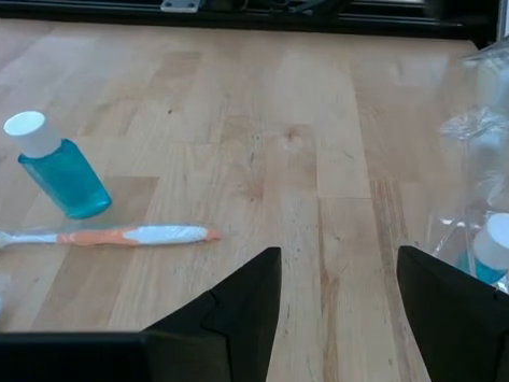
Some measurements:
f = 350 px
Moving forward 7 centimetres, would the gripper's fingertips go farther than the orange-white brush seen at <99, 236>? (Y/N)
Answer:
N.
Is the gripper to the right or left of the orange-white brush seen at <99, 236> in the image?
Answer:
Right.
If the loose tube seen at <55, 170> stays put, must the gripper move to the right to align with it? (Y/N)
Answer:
N.
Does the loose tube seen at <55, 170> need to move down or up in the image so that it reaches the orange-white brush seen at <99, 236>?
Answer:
Down.
